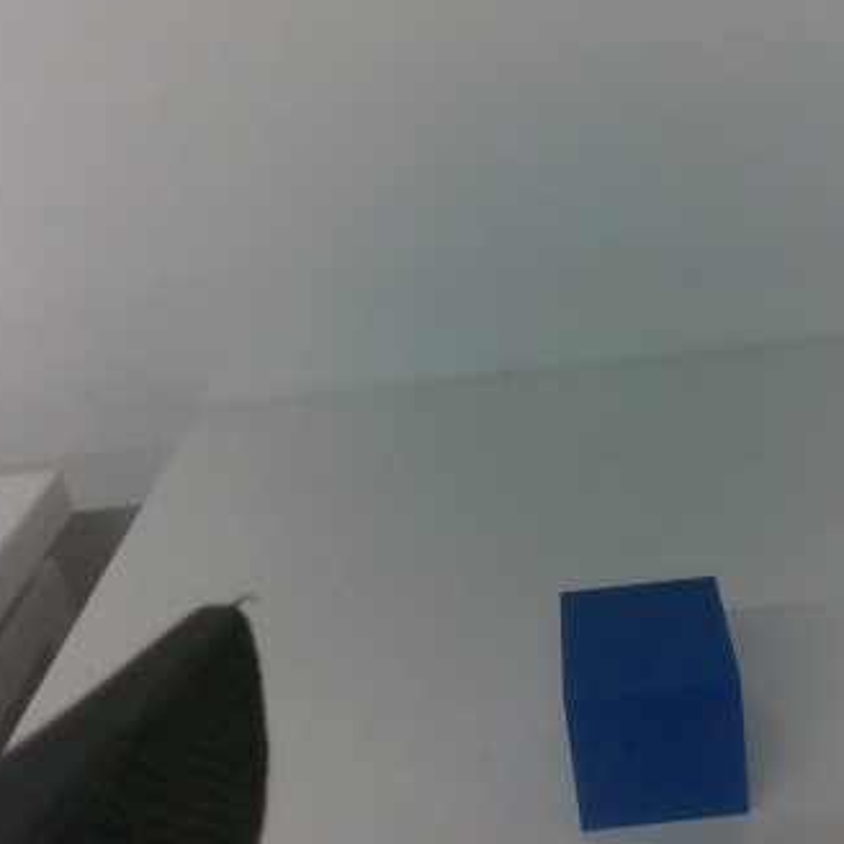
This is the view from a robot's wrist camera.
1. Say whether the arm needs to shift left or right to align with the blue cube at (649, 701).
Right.
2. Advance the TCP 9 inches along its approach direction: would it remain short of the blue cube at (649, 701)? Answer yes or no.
No.
